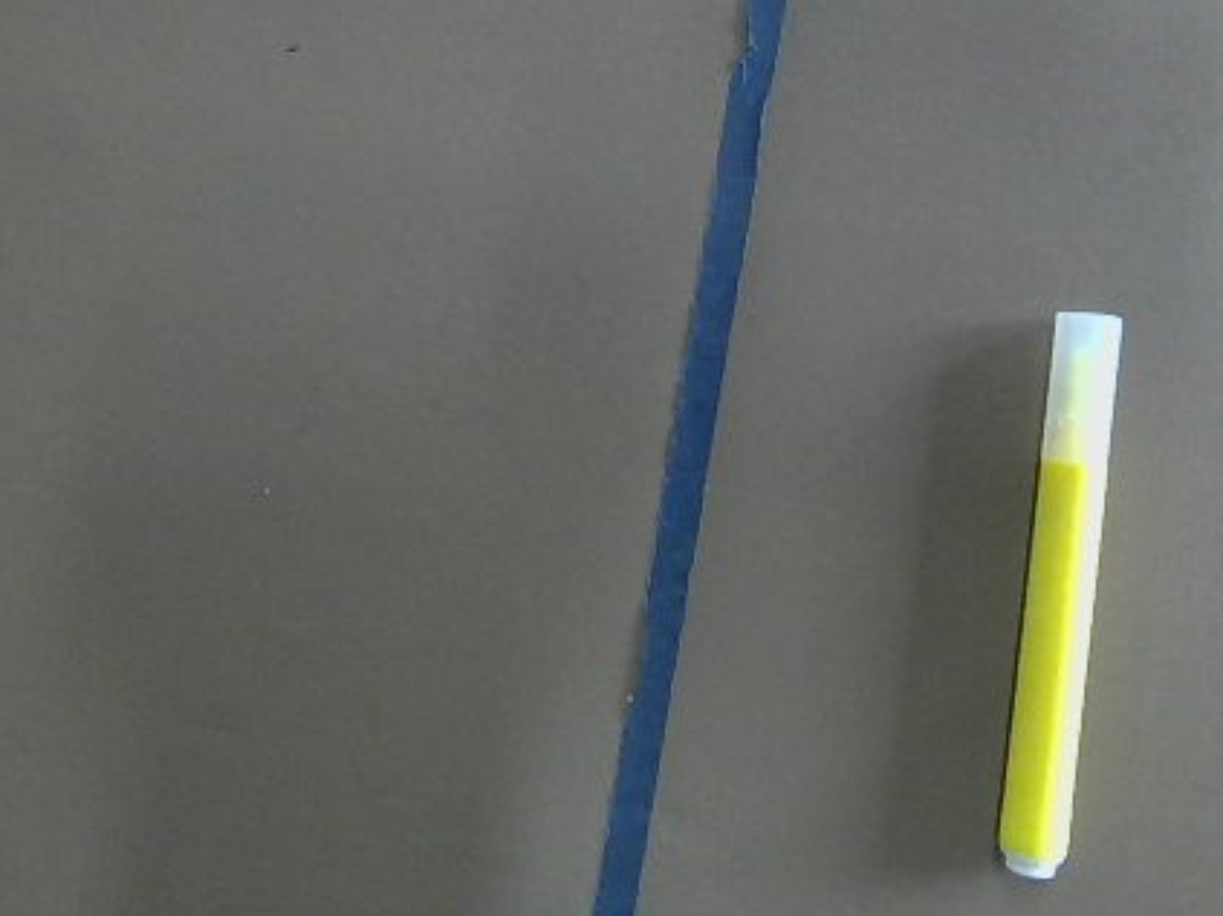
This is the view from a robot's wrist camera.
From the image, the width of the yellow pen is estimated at 0.6 inches.
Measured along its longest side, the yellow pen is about 5.3 inches.
